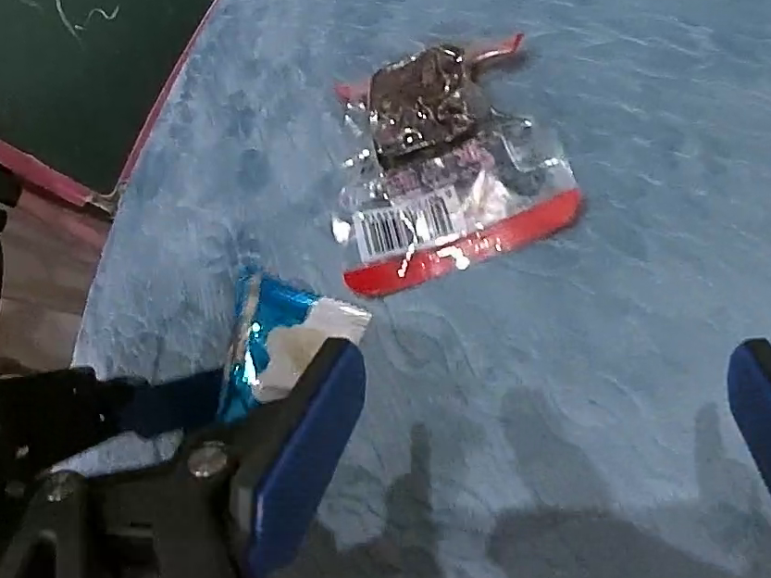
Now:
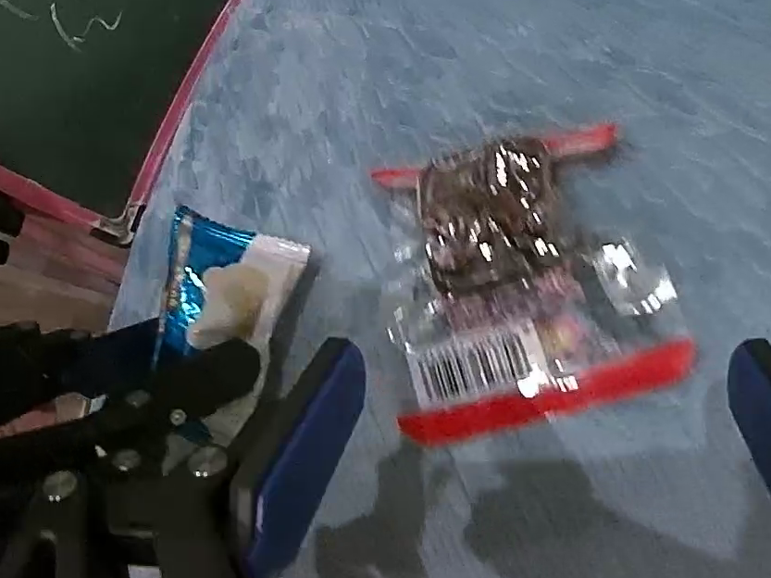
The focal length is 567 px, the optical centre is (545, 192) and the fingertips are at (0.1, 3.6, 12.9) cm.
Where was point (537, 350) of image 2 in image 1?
[457, 209]
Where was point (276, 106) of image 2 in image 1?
[259, 52]
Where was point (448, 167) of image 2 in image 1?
[391, 69]
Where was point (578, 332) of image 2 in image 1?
[489, 192]
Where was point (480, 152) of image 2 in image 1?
[417, 57]
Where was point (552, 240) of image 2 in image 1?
[466, 114]
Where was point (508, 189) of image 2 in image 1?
[436, 82]
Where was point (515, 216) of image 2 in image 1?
[440, 100]
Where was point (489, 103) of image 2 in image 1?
[428, 33]
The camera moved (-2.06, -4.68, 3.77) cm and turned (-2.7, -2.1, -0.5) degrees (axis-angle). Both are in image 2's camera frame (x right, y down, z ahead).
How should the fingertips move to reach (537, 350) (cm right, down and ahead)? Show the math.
In image 1: (457, 209)
Lens distortion: small
Without the rotation = (457, 209) rotated by (2.7, 2.1, 0.5) degrees = (478, 182)
Parallax in y = 182 − 350 = -168 px
Pixels from centre = 182 − 192 = -10 px
Depth = (focal length × move down − pixels from centre × move ahead) / parallax = (567 × (-4.68) − (-10) × 3.77) / (-168) = (-2653.56 − (-37.7)) / (-168) = -2615.86 / (-168) = 15.6 cm
Right of the camera = (x − centre x) × depth / focal length = (537 − 545) × 15.6 / 567 = -0.2 cm
Down from the camera = (y − centre y) × depth / focal length = (350 − 192) × 15.6 / 567 = 4.3 cm
From the fingertips = (right, down, depth) − fingertips = (-0.2, 4.3, 15.6) − (0.1, 3.6, 12.9) = (-0.3, 0.7, 2.7) cm
Is that point where the fingertips would close? no
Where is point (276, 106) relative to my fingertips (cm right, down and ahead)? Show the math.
In image 1: (259, 52)
Lens distortion: too large to triangulate
Depth by eye ≈ 20.9 cm
Right of the camera ≈ -10.9 cm
Down from the camera ≈ -3.4 cm
From the fingertips = (right, down, depth) − fingertips = (-10.9, -3.4, 20.9) − (0.1, 3.6, 12.9) = (-11.0, -7.0, 8.0) cm
Is that point where the fingertips would close? no
